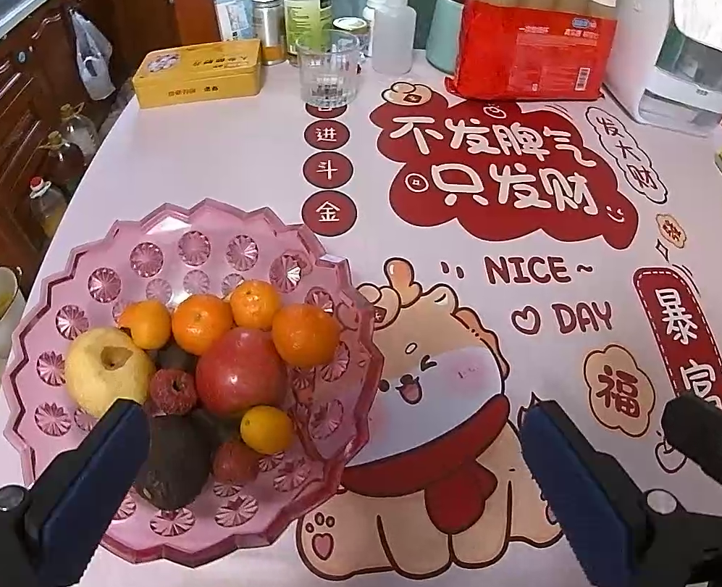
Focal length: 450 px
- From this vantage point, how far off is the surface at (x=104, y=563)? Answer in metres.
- approx. 0.243 metres
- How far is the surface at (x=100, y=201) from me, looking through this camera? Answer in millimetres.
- approx. 443 millimetres
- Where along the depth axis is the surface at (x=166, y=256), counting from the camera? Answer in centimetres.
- approx. 35.2 centimetres
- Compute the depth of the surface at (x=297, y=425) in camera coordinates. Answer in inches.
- approx. 11.7 inches
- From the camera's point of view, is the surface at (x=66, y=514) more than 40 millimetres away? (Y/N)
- Y
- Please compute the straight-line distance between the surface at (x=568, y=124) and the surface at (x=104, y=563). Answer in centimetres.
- approx. 75.2 centimetres
